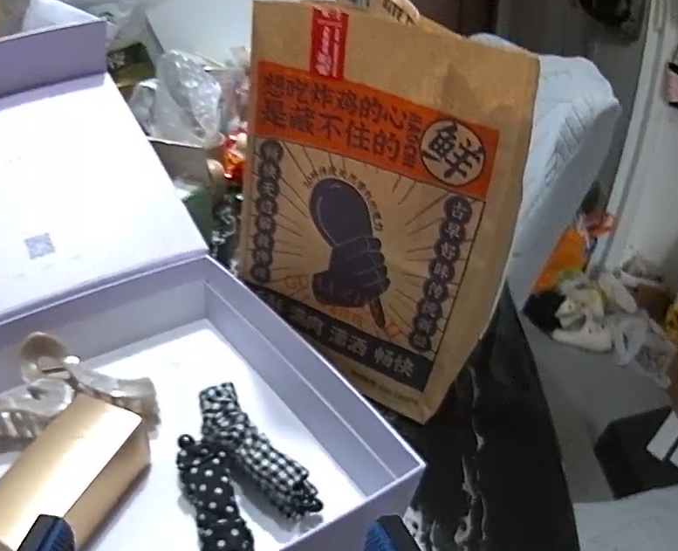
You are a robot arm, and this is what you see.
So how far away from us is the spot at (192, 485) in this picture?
251 mm.
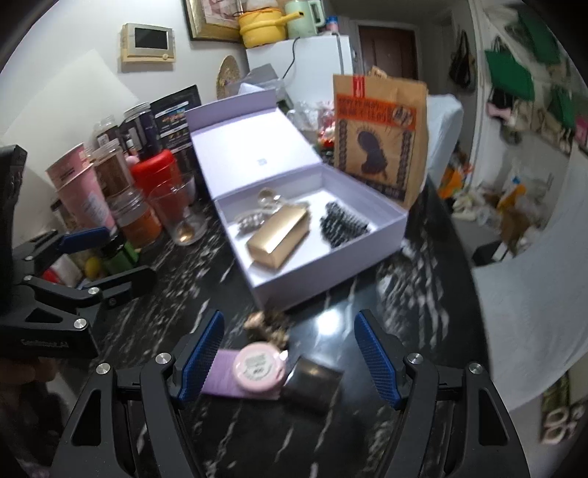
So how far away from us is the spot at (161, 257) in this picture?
373 mm.
